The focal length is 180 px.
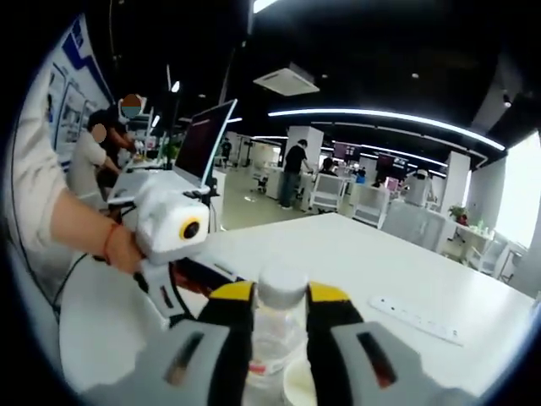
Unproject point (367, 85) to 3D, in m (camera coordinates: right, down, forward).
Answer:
(1.617, -2.185, 2.374)

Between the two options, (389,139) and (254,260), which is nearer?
(254,260)

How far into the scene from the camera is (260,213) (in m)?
3.173

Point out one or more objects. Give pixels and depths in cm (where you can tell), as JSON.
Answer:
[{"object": "cap", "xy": [283, 286], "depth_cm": 10.0}, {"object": "open laptop", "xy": [203, 139], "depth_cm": 45.4}, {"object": "white power strip", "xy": [418, 320]}, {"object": "bottle", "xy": [275, 338]}]

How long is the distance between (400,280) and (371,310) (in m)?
0.191

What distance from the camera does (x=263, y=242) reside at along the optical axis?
525mm

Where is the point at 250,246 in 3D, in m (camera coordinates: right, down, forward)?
(-0.078, 0.117, 0.487)

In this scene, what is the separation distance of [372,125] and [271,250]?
523.1cm

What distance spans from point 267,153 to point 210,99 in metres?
2.428

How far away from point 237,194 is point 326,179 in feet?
7.709

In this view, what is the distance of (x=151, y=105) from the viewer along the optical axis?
2936 millimetres

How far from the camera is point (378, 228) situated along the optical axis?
2.061m

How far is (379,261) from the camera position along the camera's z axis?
0.493 meters

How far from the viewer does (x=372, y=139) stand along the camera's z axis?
500.6 centimetres

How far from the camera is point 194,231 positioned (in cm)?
16.6

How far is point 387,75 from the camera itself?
1.826 m

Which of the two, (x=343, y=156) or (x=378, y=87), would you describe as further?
(x=343, y=156)

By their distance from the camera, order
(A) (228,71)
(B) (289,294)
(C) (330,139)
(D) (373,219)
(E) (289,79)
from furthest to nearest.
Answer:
(C) (330,139) > (E) (289,79) > (D) (373,219) > (A) (228,71) > (B) (289,294)
